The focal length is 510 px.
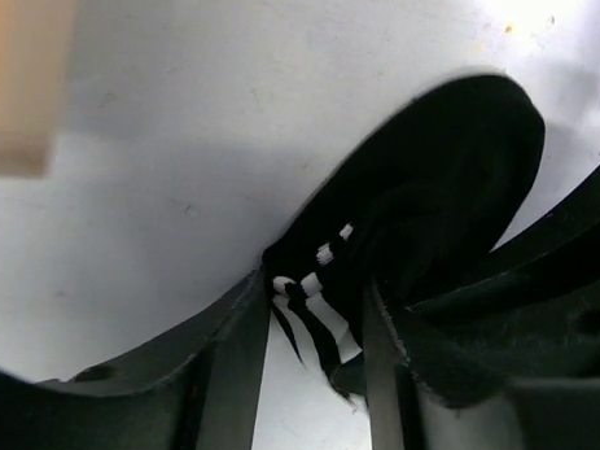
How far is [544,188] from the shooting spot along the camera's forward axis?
0.211 m

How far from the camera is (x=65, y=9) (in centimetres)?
5.8

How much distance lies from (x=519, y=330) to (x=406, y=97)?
7.7cm

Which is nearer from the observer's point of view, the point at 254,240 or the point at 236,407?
the point at 236,407

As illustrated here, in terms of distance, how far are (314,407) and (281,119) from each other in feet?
0.374

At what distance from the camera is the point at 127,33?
0.109 m

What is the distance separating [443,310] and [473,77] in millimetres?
78

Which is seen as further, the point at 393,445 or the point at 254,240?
the point at 254,240

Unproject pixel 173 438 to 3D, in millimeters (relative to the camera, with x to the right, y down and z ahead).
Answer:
(-16, 28, 66)

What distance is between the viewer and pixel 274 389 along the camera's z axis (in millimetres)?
178

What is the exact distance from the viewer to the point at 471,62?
160 millimetres

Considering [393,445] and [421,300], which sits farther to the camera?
[421,300]

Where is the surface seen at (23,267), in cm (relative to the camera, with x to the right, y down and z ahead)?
(-6.3, 1.0, 11.9)

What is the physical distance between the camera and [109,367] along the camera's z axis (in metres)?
0.080

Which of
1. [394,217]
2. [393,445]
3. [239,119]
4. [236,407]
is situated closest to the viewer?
[393,445]

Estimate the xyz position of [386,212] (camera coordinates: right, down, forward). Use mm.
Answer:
(26, -4, 149)

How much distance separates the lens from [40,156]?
0.063 metres

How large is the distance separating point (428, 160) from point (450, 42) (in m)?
0.037

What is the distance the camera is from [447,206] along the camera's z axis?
6.23 inches

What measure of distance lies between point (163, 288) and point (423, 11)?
0.107 m

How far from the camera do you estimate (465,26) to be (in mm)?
153

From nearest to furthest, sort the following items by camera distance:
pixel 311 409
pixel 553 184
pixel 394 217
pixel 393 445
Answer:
1. pixel 393 445
2. pixel 394 217
3. pixel 311 409
4. pixel 553 184

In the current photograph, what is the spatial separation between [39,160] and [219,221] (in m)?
0.076
